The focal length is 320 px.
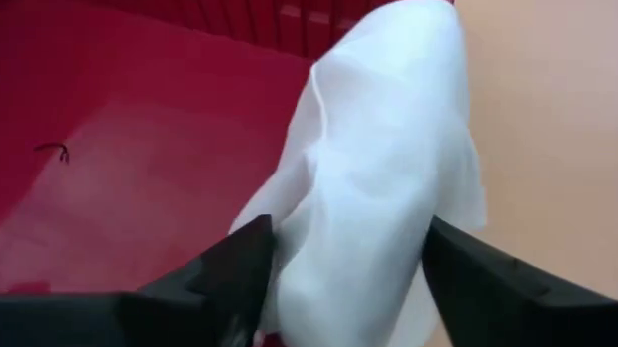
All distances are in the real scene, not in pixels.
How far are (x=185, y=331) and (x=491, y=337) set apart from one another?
0.068 metres

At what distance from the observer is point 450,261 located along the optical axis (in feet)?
0.298

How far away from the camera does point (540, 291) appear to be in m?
0.060

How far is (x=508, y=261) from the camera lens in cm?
7.1

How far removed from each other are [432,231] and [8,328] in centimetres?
9.8

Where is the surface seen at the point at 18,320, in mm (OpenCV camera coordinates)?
(-32, 16, 36)

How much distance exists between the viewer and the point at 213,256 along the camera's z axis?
0.075 meters

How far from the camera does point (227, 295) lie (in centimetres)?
7.2

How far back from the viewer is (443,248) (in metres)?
0.095

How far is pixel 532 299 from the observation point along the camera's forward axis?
0.202 feet

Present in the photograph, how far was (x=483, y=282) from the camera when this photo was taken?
0.076 meters

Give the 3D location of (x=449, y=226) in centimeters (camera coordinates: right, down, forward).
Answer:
(4.4, 1.7, 9.9)

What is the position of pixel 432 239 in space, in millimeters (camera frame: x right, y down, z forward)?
(40, 21, 103)

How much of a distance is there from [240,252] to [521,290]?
63 mm

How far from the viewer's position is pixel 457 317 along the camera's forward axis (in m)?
0.089
